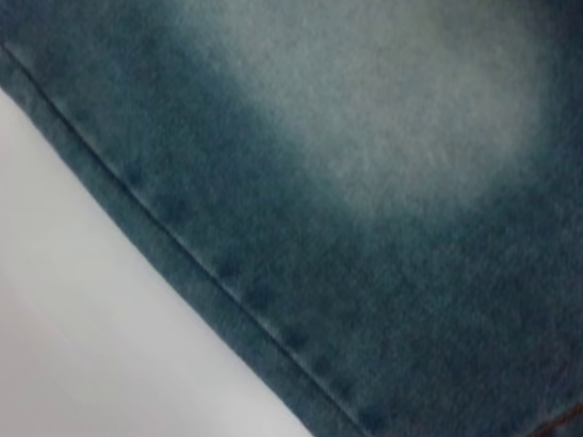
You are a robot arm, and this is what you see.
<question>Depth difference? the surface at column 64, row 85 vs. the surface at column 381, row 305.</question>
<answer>4.5 centimetres</answer>
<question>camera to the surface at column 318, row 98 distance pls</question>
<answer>22.1 centimetres</answer>
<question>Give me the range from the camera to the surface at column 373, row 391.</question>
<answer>20.5 centimetres</answer>
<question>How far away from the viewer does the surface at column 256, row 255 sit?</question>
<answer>22.2 centimetres</answer>
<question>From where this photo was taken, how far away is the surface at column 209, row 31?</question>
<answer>23.7 centimetres</answer>
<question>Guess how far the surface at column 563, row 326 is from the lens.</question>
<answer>19.1 centimetres</answer>
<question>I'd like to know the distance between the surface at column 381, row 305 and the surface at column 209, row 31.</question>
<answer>11.7 centimetres</answer>
